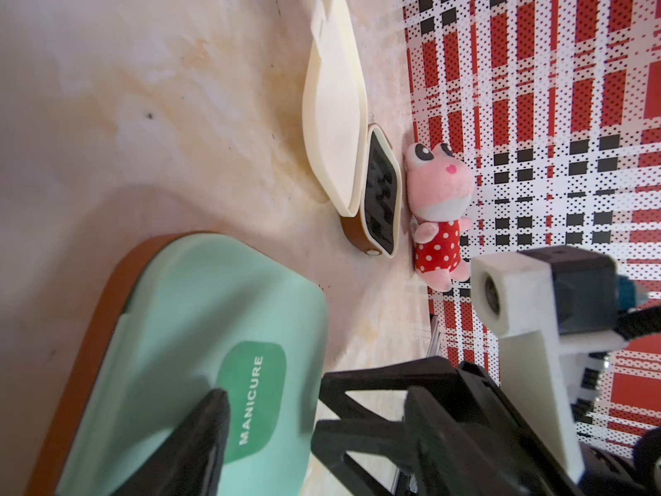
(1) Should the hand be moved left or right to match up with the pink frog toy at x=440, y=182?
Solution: right
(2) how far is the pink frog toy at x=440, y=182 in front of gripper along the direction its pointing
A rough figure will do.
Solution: 310 mm
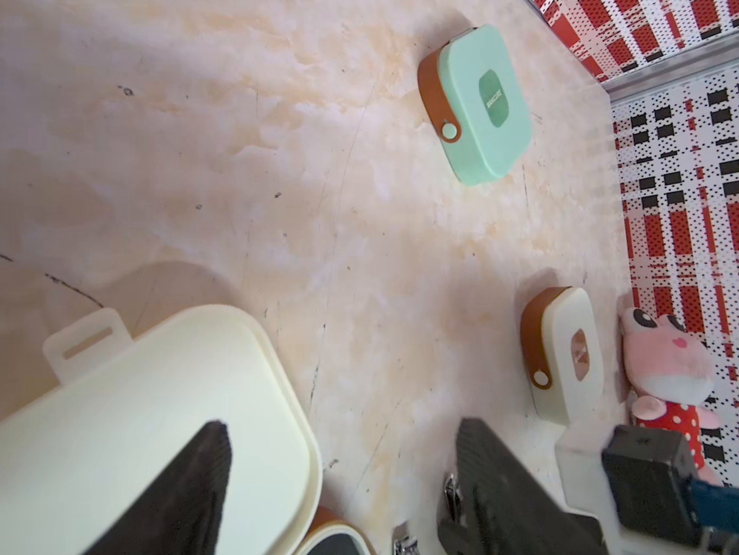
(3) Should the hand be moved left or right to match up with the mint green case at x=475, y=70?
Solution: right
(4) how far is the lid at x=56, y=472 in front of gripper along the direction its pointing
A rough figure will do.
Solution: 12 mm
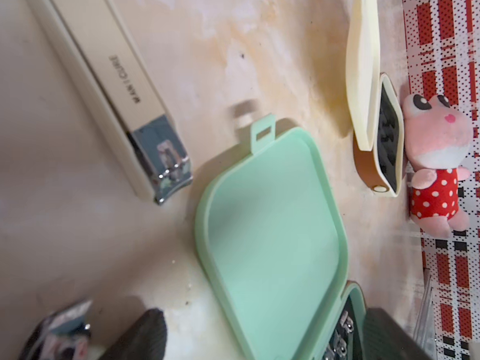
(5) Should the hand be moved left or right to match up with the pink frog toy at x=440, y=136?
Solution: right
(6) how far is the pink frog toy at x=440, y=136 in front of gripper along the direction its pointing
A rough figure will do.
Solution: 302 mm
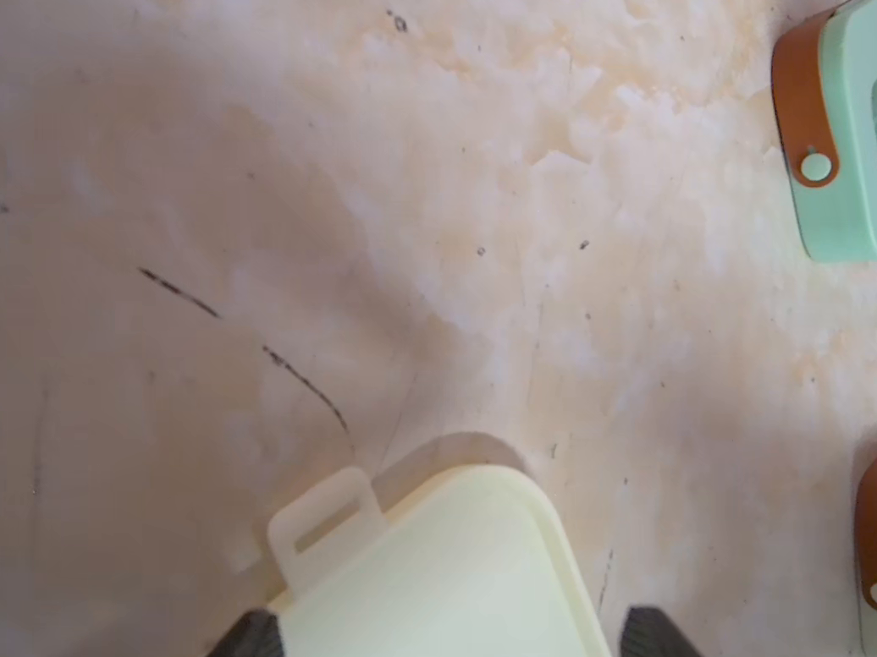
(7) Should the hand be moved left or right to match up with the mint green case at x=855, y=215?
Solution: right
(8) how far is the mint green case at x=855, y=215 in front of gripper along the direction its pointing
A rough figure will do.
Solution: 179 mm
